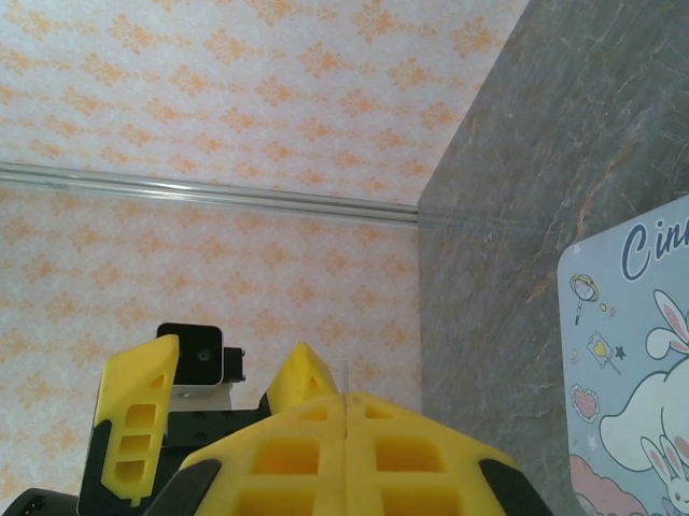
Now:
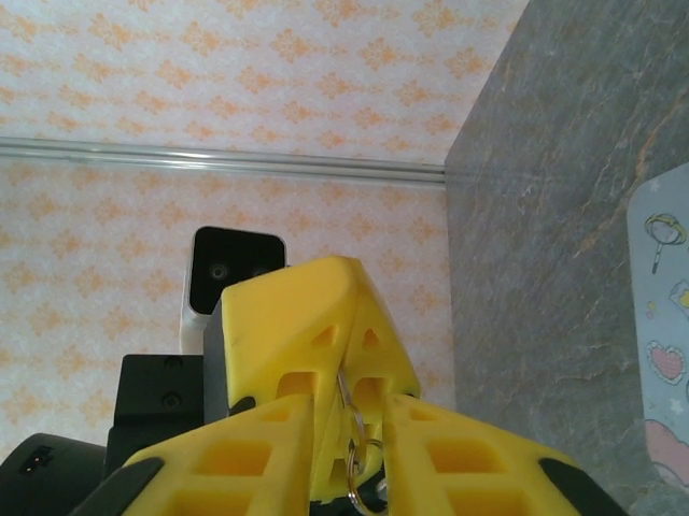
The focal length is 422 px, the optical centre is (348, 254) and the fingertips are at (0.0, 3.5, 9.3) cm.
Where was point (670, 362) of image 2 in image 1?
[587, 403]
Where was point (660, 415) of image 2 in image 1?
[581, 450]
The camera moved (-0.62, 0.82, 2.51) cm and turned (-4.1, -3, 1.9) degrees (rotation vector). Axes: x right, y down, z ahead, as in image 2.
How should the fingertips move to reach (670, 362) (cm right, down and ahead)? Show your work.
Match in image 1: (587, 403)
Lens distortion: small
Corrected for the turn = (587, 403) rotated by (4.1, 3, -1.9) degrees = (616, 366)
Disparity in x = 616 - 670 = -54 px
Pixels from centre = 616 - 348 = 268 px
Depth = (focal length · move right - pixels from centre · move ahead) / disparity = (422 · (-0.62) - 268 · 2.51) / (-54) = (-261.64 - 672.68) / (-54) = -934.32 / (-54) = 17.3 cm
Right of the camera = (x - centre x) · depth / focal length = (670 - 348) · 17.3 / 422 = 13.2 cm
Down from the camera = (y - centre y) · depth / focal length = (362 - 254) · 17.3 / 422 = 4.4 cm
Offset = (right, down, depth) - fingertips = (13.2, 4.4, 17.3) - (0.0, 3.5, 9.3) = (13.2, 0.9, 8.0) cm
Between the fingers? no
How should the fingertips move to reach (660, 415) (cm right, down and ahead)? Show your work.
Match in image 1: (581, 450)
Lens distortion: small
Corrected for the turn = (581, 450) rotated by (4.1, 3, -1.9) degrees = (609, 412)
Disparity in x = 609 - 660 = -51 px
Pixels from centre = 609 - 348 = 261 px
Depth = (focal length · move right - pixels from centre · move ahead) / disparity = (422 · (-0.62) - 261 · 2.51) / (-51) = (-261.64 - 655.11) / (-51) = -916.75 / (-51) = 18.0 cm
Right of the camera ≈ 13.5 cm
Down from the camera ≈ 7.0 cm
Offset = (right, down, depth) - fingertips = (13.5, 7.0, 18.0) - (0.0, 3.5, 9.3) = (13.5, 3.5, 8.7) cm
Between the fingers? no
